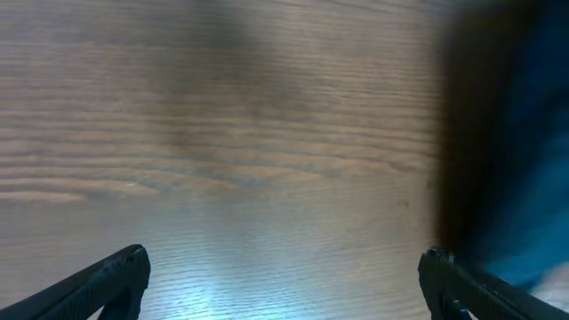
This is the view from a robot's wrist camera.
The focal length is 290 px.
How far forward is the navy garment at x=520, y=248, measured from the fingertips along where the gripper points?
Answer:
14.6 centimetres from the fingertips.
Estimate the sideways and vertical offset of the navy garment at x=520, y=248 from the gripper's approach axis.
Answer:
It's 23.2 centimetres right and 13.0 centimetres down.
